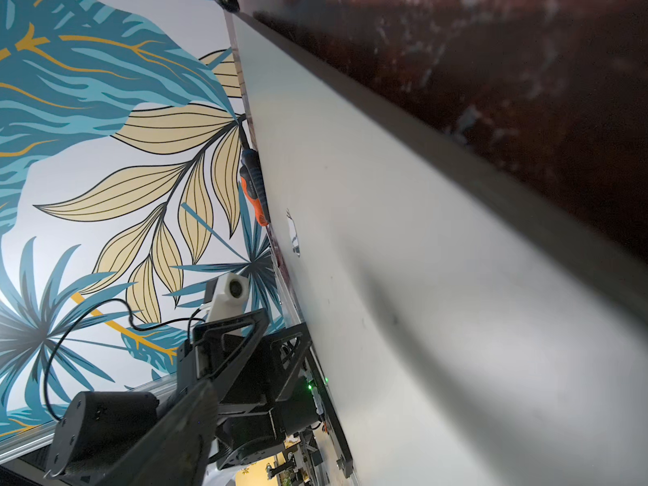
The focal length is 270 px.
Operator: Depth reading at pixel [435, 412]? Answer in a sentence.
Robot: Pixel [435, 412] sits about 8 centimetres away.
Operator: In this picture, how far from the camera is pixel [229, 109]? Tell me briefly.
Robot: Maybe 46 centimetres.
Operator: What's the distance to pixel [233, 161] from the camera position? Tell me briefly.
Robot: Close to 51 centimetres.
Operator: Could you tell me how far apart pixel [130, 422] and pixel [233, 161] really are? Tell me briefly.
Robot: Best guess: 39 centimetres.
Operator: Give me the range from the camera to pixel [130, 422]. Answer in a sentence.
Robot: The depth is 26 centimetres.
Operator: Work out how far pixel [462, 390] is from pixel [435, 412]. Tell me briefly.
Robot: About 2 centimetres, straight-line.
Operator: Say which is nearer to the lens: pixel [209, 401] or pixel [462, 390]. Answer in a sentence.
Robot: Pretty sure it's pixel [462, 390].
